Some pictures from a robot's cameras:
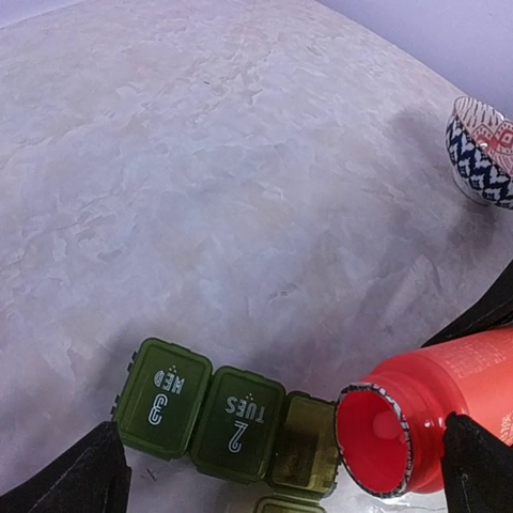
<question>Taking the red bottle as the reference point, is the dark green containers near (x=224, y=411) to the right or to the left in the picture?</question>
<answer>Left.</answer>
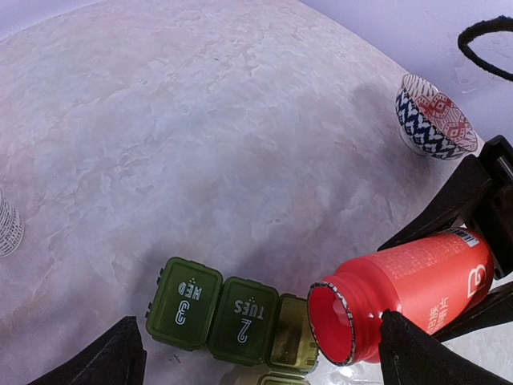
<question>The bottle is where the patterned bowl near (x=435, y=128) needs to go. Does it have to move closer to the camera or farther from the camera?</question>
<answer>Closer.</answer>
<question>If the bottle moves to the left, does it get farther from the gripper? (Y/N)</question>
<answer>N.</answer>
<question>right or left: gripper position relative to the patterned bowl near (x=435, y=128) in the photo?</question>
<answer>Left.</answer>
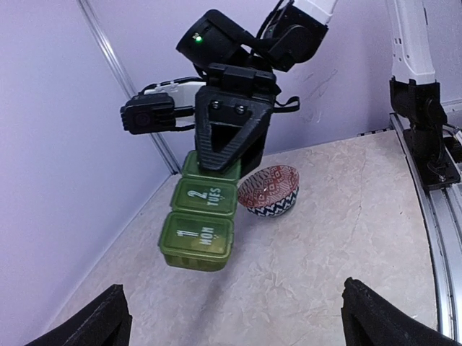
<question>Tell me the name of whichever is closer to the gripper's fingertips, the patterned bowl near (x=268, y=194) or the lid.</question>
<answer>The lid.</answer>
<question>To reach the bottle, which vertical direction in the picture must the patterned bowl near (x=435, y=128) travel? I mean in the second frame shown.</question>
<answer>Down.</answer>
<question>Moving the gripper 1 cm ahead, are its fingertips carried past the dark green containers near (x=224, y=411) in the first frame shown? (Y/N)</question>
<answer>N.</answer>
